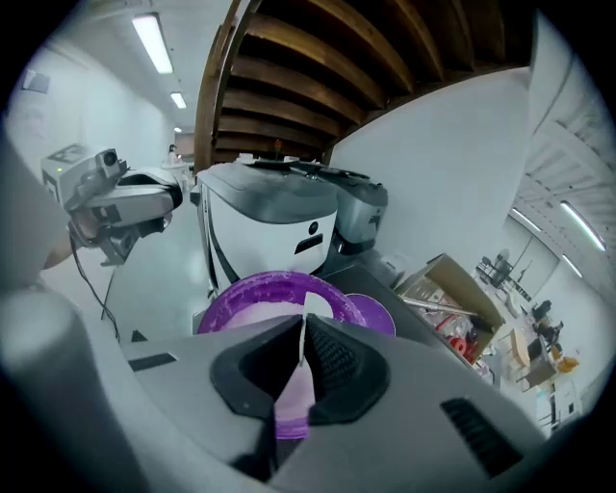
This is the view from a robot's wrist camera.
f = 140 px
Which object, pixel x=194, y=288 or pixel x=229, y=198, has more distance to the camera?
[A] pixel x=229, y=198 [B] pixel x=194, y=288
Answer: B
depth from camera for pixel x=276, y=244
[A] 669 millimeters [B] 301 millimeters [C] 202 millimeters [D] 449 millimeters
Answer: D
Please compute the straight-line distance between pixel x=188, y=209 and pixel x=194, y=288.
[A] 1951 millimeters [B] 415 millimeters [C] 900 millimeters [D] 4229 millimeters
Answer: A
